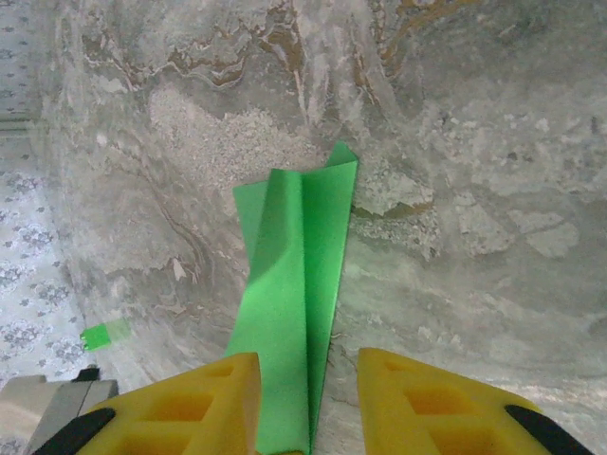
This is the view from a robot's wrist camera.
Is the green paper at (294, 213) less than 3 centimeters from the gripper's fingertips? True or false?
false
